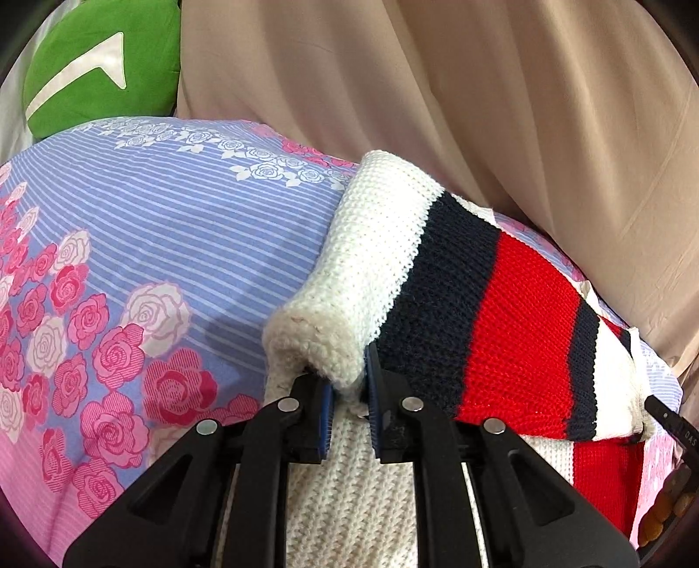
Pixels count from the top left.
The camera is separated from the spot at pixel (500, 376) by 13.4 cm.
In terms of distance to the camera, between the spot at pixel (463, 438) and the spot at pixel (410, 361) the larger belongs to the spot at pixel (410, 361).
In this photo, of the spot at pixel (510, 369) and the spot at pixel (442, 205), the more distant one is the spot at pixel (442, 205).
